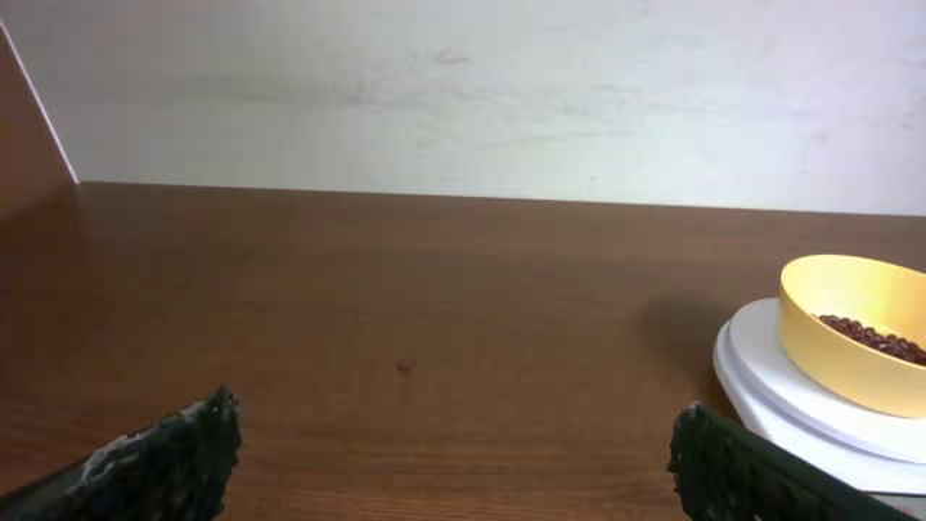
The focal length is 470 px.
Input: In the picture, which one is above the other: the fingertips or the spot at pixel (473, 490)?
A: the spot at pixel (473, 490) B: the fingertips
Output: B: the fingertips
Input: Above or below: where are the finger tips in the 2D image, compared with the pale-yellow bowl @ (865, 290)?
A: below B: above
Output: A: below
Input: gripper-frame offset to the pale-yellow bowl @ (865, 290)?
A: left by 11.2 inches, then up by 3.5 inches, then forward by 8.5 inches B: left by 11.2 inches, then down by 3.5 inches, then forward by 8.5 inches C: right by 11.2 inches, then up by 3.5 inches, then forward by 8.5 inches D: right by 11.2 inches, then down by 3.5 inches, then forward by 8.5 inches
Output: D: right by 11.2 inches, then down by 3.5 inches, then forward by 8.5 inches
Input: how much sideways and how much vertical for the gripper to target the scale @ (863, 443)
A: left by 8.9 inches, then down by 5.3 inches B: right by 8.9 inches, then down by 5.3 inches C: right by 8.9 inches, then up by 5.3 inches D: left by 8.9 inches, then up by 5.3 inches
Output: B: right by 8.9 inches, then down by 5.3 inches
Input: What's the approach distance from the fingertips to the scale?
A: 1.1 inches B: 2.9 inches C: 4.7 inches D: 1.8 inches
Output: C: 4.7 inches
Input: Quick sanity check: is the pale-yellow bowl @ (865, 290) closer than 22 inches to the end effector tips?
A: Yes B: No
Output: A: Yes
